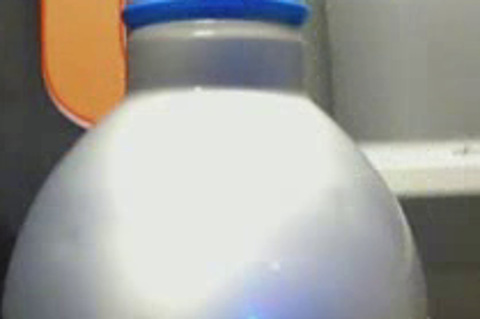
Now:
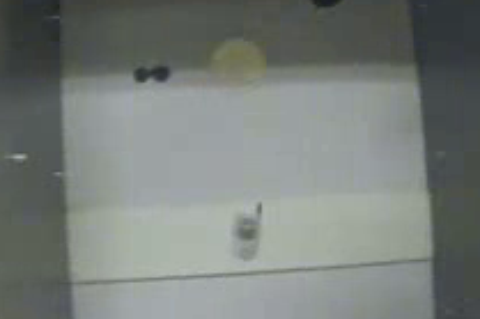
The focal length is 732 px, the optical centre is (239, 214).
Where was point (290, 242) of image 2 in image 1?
out of view
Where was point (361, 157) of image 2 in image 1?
out of view
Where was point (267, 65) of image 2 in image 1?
out of view
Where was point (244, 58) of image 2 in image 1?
out of view
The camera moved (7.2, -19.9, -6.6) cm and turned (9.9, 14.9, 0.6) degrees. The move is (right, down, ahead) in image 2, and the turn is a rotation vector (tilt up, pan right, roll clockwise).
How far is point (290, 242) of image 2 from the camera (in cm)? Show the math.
In image 1: out of view, so can't triangulate
Depth ≈ 68.6 cm
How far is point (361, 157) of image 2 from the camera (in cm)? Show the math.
In image 1: out of view, so can't triangulate
Depth ≈ 69.6 cm
